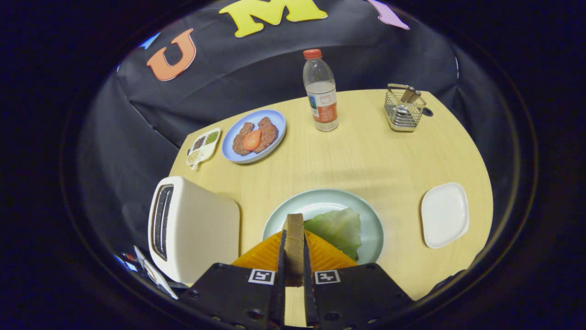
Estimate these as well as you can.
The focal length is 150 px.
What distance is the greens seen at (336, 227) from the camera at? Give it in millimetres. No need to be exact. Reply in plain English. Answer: 211 mm, roughly.
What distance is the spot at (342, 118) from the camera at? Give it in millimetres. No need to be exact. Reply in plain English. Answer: 375 mm, roughly.
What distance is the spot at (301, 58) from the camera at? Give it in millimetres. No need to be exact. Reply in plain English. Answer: 416 mm, roughly.
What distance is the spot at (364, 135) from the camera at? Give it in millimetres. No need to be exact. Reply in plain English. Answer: 329 mm, roughly.
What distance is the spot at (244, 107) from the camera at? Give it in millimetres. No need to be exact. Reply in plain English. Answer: 604 mm, roughly.
